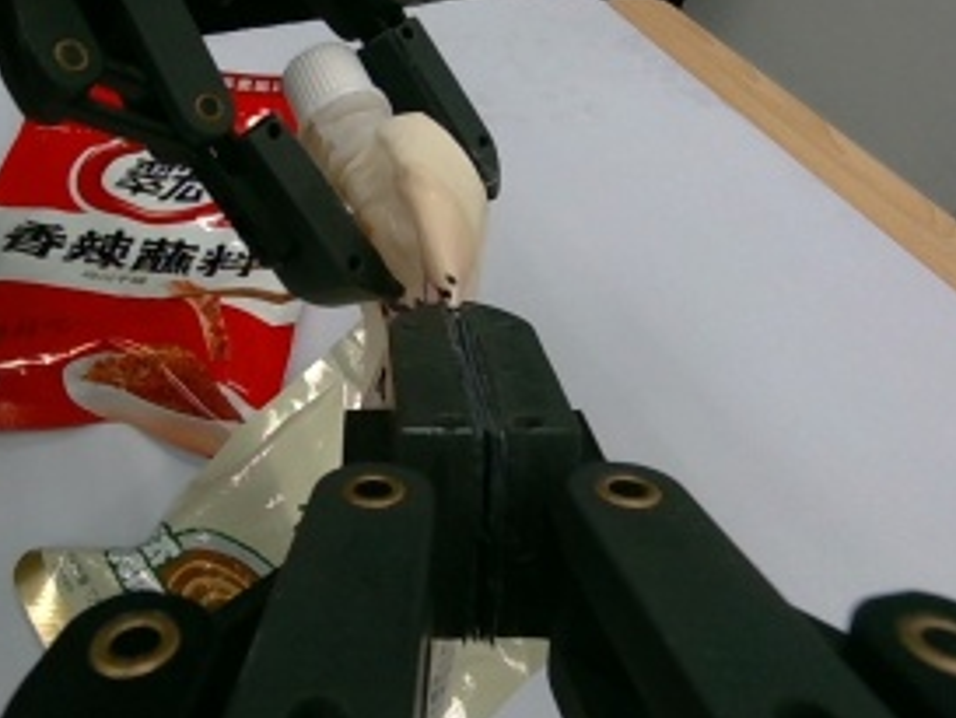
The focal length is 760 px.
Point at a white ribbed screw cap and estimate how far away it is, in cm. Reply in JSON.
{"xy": [323, 71], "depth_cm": 16.4}
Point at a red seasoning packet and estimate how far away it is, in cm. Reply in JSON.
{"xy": [103, 309], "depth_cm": 29.1}
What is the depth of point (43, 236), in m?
0.33
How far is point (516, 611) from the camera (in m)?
0.08
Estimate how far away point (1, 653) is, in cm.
22.9
